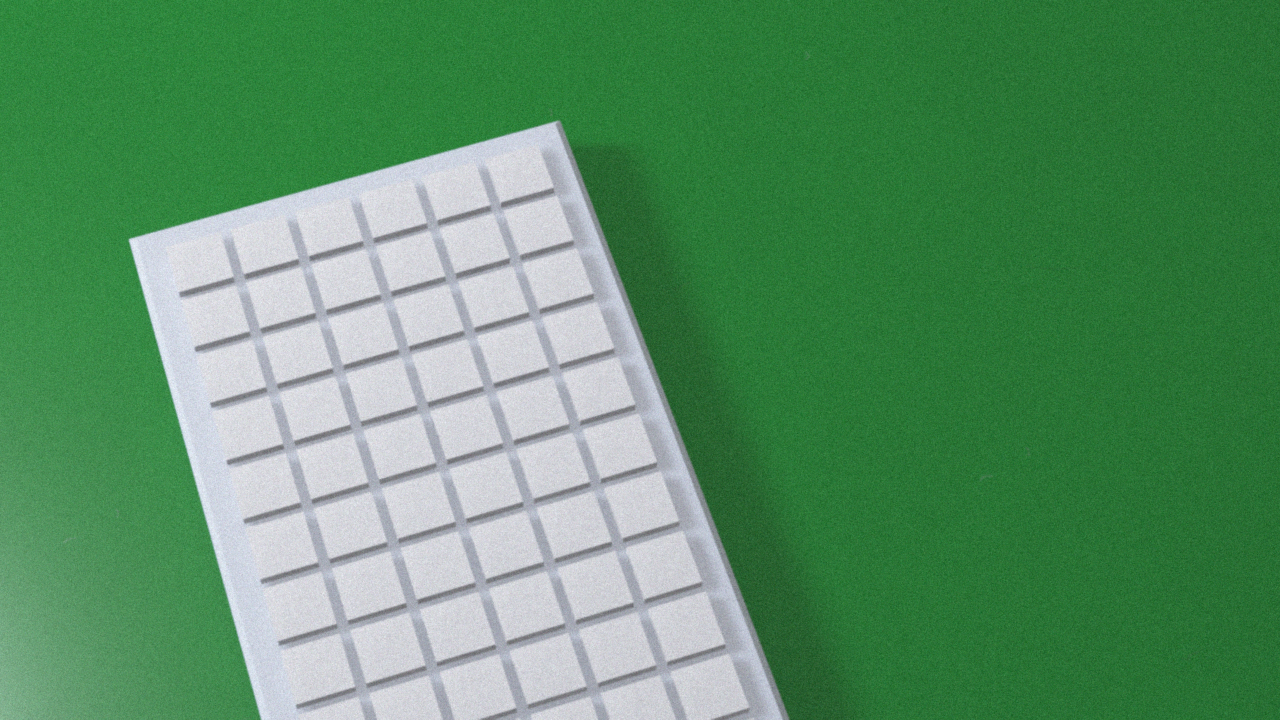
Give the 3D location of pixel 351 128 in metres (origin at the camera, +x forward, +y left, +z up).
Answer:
(0.826, 0.087, 0.069)

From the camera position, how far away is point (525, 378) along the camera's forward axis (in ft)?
2.507

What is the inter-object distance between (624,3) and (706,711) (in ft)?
0.804

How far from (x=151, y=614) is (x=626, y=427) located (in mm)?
138

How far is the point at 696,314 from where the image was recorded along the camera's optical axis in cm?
79.1

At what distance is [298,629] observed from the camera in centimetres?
72.3

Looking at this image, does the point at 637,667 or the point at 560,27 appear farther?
the point at 560,27

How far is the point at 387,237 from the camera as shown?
2.585 feet

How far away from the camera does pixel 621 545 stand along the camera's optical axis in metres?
0.738

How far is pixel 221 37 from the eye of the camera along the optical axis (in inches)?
33.26

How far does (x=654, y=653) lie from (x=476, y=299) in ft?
0.390

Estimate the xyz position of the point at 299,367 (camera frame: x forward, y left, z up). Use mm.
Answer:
(764, 94, -2)

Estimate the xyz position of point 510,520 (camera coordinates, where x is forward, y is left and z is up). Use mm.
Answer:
(739, 35, -43)

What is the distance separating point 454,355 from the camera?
765 mm

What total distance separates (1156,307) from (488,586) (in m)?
0.211

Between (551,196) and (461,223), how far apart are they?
28 millimetres

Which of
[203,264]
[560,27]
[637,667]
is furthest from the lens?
[560,27]

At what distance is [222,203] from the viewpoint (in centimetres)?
81.3

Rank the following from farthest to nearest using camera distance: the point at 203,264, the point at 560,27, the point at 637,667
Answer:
the point at 560,27, the point at 203,264, the point at 637,667

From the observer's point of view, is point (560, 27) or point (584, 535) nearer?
point (584, 535)

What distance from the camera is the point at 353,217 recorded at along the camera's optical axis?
790 mm

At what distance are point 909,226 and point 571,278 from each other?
0.103m

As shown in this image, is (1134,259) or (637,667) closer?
(637,667)
